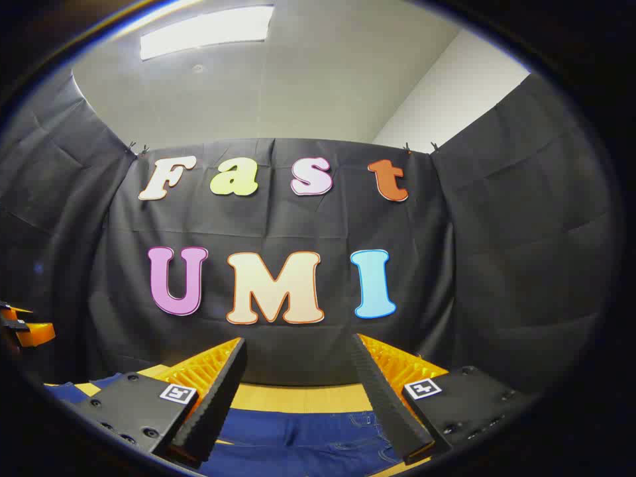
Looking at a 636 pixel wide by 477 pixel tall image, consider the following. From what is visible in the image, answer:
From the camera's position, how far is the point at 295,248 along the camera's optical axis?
72.5cm

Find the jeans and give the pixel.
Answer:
(298, 437)

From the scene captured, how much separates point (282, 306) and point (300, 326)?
10.1cm

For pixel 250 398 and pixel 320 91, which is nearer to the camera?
pixel 250 398

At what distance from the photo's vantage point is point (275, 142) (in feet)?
3.023

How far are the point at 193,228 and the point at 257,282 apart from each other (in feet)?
1.132

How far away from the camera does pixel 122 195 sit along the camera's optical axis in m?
0.676

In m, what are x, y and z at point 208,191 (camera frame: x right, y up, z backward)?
(-0.450, 0.228, -0.773)

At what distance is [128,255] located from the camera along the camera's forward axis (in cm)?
62.2

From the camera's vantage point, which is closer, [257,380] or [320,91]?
[257,380]

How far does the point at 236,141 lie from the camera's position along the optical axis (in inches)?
35.57

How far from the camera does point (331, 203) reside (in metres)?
0.808

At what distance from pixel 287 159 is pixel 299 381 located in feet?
3.404

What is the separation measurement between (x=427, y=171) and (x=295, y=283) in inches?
36.11

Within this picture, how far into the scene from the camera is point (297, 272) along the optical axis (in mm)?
697

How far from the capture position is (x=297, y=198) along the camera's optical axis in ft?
2.630

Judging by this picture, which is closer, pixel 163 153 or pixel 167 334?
pixel 167 334

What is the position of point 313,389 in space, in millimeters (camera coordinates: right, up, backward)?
(1, -641, -599)
